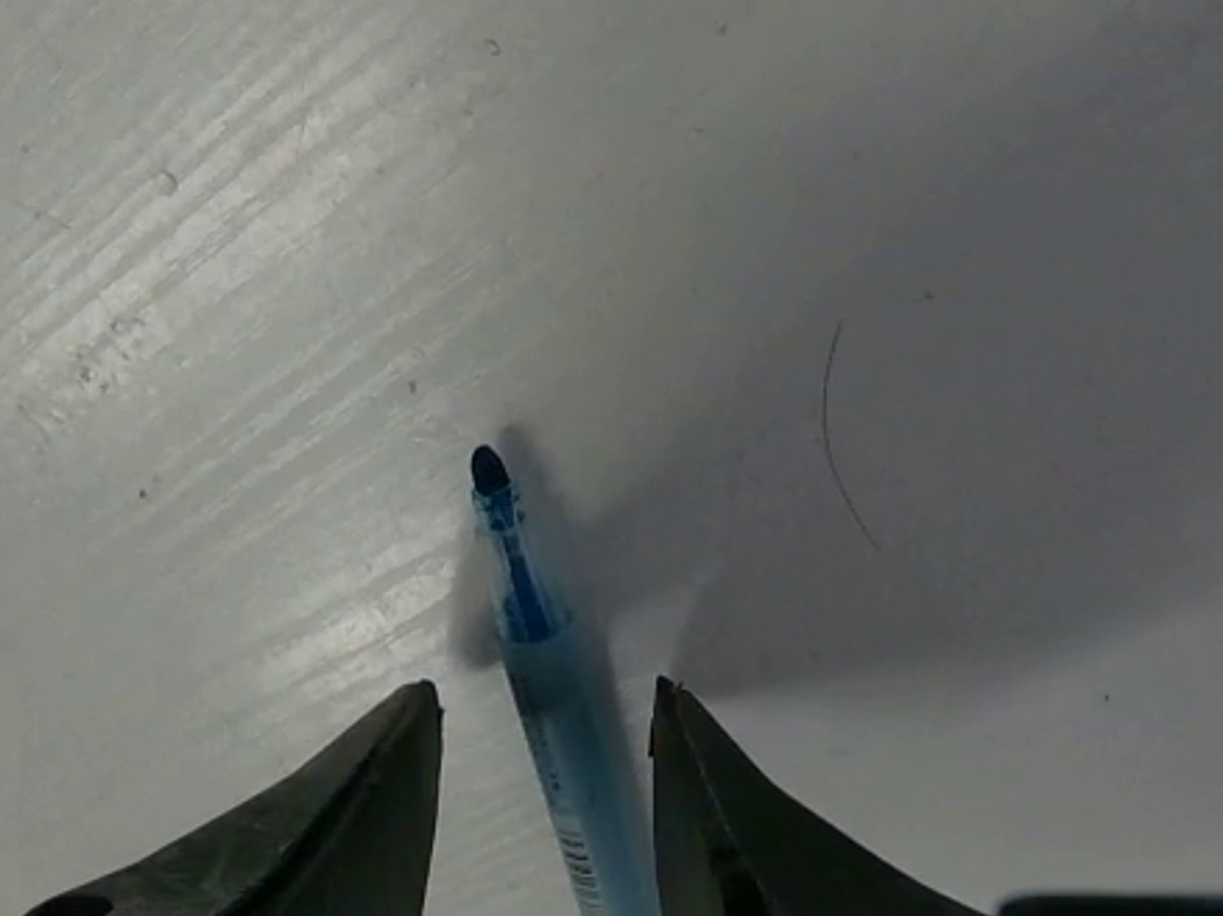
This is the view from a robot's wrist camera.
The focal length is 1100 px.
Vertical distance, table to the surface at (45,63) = 0 millimeters
